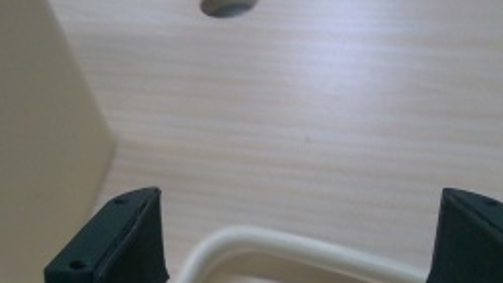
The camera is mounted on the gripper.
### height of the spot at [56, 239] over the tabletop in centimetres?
1.8cm.

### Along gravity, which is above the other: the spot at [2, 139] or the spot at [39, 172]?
The spot at [2, 139].

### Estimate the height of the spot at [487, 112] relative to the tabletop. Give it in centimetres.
0.0cm.

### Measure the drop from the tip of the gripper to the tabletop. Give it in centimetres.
10.9cm.

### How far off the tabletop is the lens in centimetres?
20.4cm.

